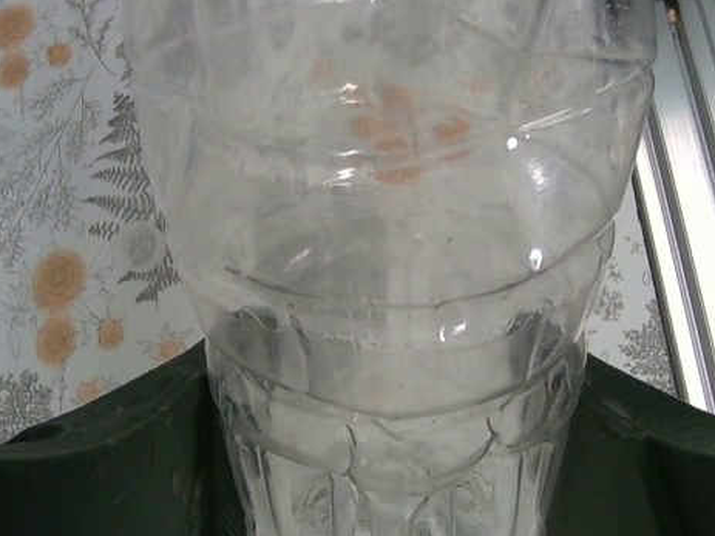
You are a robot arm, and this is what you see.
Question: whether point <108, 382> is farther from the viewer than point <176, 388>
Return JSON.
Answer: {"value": true}

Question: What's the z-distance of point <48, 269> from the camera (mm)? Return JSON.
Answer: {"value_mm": 417}

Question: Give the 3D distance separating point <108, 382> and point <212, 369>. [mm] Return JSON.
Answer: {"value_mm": 313}

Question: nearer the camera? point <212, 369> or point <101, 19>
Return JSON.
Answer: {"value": "point <212, 369>"}

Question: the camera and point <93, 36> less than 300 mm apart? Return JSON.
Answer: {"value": false}

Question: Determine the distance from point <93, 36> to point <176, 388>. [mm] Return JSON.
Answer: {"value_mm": 441}

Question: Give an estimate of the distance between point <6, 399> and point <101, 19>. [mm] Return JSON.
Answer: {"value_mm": 279}

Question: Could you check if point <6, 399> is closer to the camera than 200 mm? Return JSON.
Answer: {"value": false}

